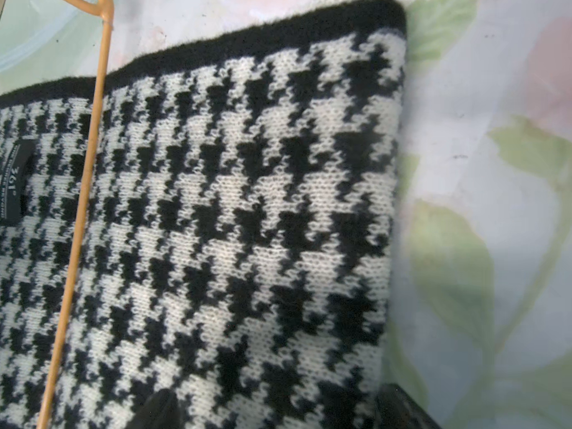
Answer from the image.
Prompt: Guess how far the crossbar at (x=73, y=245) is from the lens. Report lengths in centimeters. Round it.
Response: About 15cm

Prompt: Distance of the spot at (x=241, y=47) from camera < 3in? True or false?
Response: False

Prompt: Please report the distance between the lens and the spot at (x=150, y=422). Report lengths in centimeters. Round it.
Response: About 7cm

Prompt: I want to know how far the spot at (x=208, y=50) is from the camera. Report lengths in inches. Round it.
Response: About 6in

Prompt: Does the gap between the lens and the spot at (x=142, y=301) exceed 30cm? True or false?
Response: False

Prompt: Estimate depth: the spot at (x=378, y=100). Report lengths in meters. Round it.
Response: About 0.11m

